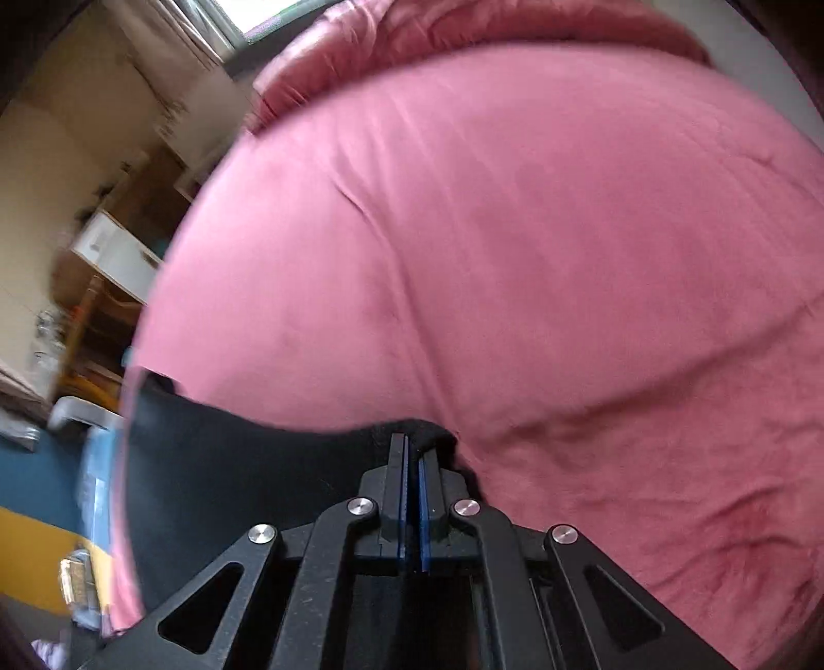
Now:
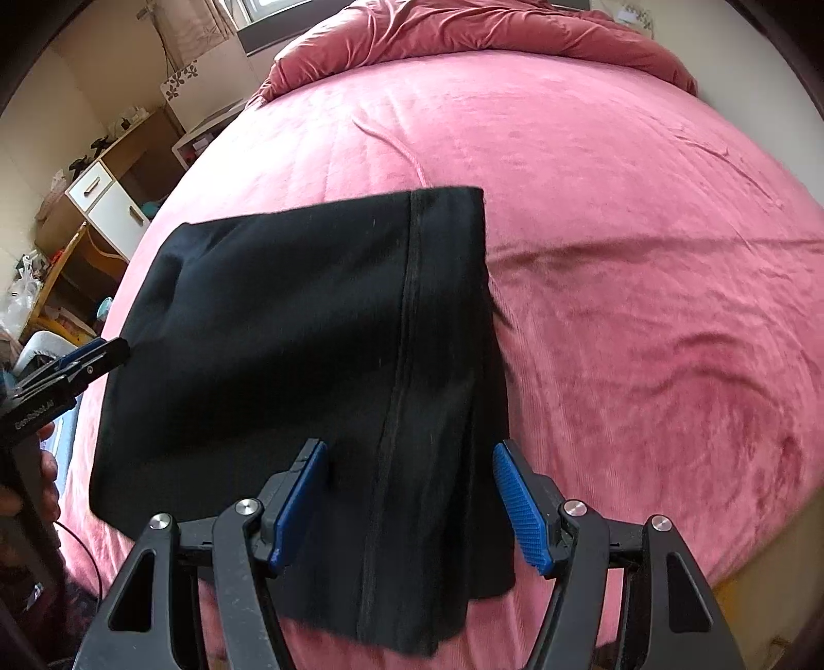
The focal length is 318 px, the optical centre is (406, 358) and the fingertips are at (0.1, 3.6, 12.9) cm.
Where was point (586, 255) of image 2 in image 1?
[614, 413]
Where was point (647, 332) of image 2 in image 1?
[670, 516]
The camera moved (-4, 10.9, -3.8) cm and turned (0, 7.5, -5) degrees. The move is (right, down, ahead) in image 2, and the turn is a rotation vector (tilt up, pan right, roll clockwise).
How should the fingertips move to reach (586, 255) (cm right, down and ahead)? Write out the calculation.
Match in image 1: (614, 413)
Lens distortion: too large to triangulate
Depth ≈ 18.9 cm
Right of the camera ≈ 12.7 cm
Down from the camera ≈ -7.3 cm
Offset = (right, down, depth) - fingertips = (12.7, -7.3, 18.9) - (0.1, 3.6, 12.9) = (12.6, -10.9, 6.0) cm
Between the fingers? no
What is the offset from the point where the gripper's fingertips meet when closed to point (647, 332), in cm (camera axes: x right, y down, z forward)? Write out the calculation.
Match in image 1: (670, 516)
Lens distortion: too large to triangulate
Depth ≈ 15.8 cm
Right of the camera ≈ 15.2 cm
Down from the camera ≈ -1.7 cm
Offset = (right, down, depth) - fingertips = (15.2, -1.7, 15.8) - (0.1, 3.6, 12.9) = (15.1, -5.3, 2.9) cm
Between the fingers? no
